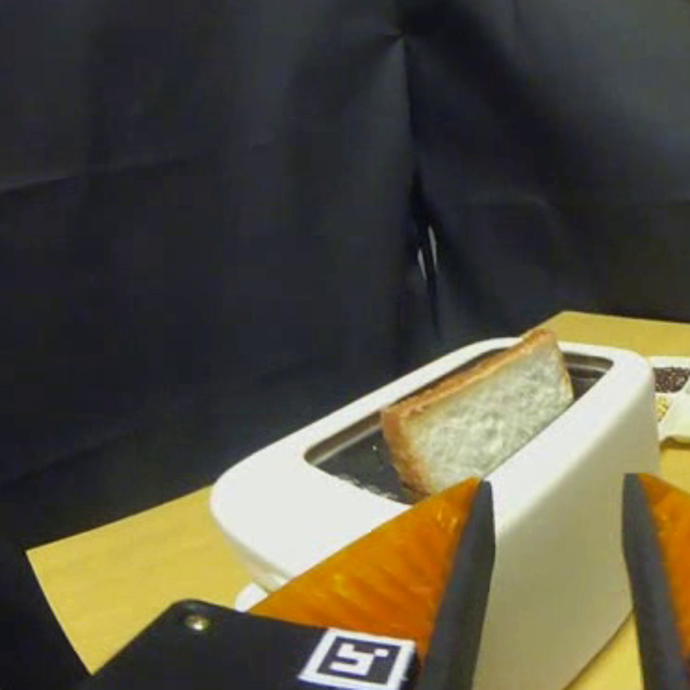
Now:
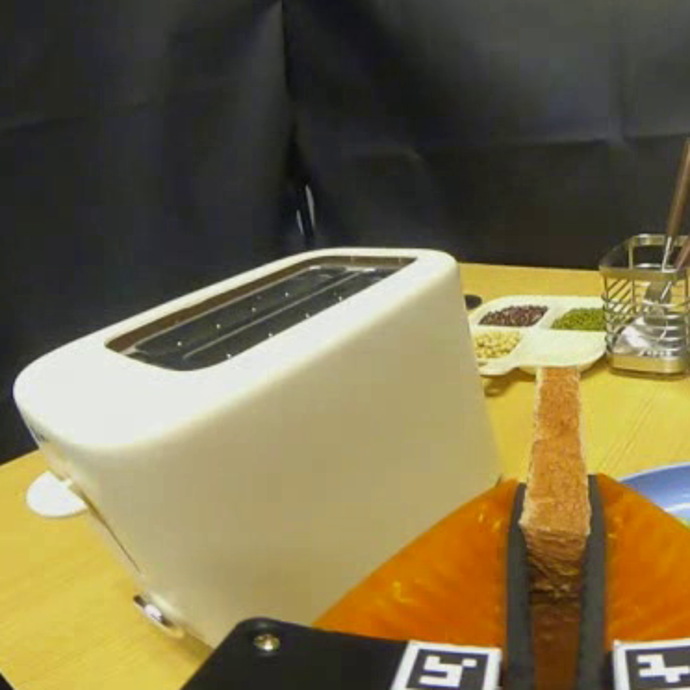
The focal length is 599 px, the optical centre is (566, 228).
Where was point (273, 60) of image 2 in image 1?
[398, 102]
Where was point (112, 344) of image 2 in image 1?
[309, 452]
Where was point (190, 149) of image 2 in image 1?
[313, 192]
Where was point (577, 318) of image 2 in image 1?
out of view
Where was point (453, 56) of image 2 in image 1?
[589, 105]
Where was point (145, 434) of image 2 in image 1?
hidden
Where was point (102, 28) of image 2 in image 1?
[217, 67]
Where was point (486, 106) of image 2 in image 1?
[625, 158]
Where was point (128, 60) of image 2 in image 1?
[246, 100]
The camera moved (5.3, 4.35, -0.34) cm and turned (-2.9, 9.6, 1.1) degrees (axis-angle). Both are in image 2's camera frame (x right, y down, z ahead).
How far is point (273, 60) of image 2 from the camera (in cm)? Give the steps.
Match in image 1: (398, 102)
Lens distortion: too large to triangulate
Estimated depth ~ 87.6 cm
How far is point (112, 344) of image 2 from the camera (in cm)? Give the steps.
Match in image 1: (309, 452)
Lens distortion: too large to triangulate
Estimated depth ~ 19.9 cm
